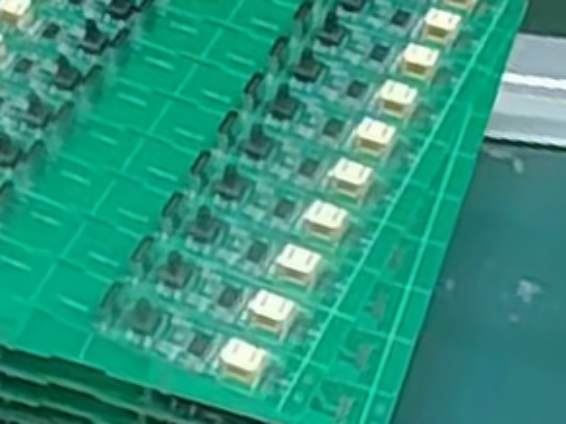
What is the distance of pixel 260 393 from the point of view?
11.00 inches

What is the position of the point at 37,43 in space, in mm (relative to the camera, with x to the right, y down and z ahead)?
(-64, -44, 343)

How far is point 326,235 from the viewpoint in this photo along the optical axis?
0.303m

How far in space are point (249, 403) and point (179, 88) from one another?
0.308 feet

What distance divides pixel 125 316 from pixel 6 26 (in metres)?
0.098

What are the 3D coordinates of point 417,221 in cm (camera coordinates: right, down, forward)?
(3.1, 0.2, 30.8)

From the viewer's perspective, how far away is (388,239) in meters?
0.305

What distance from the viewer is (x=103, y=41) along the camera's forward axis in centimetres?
34.3

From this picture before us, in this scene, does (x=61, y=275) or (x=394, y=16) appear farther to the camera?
(x=394, y=16)

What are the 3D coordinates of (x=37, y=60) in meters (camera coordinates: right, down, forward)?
(-0.064, -0.039, 0.338)

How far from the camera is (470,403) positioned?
0.340 m

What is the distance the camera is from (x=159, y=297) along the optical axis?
292 millimetres

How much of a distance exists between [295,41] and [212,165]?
4.4cm

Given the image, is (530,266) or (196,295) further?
(530,266)

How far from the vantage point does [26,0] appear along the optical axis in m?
0.351

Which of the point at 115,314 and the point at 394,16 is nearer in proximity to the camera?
the point at 115,314

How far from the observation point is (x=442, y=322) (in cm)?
35.3

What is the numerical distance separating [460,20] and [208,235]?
0.093m

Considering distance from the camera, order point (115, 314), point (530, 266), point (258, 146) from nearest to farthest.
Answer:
point (115, 314) < point (258, 146) < point (530, 266)

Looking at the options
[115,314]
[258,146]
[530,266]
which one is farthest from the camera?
[530,266]

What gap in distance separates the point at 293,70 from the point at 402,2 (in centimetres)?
3.8

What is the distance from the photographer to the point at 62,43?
341 millimetres

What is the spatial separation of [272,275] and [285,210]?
2.0 cm
